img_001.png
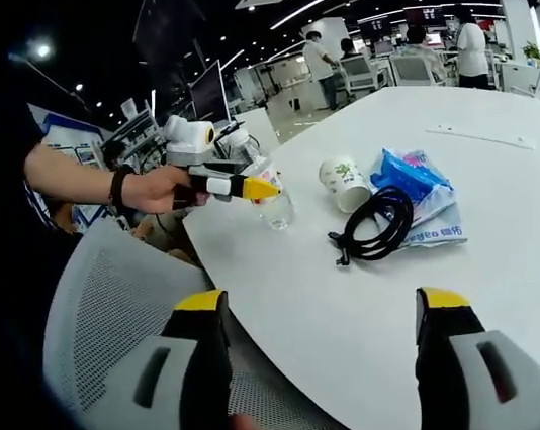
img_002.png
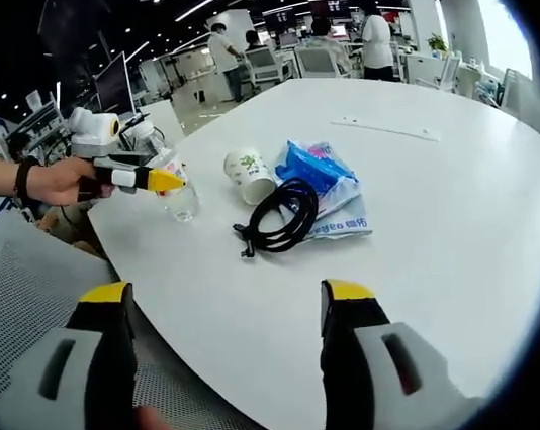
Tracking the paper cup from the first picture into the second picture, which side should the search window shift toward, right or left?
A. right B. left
B.

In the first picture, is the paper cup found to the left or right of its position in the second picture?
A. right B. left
A.

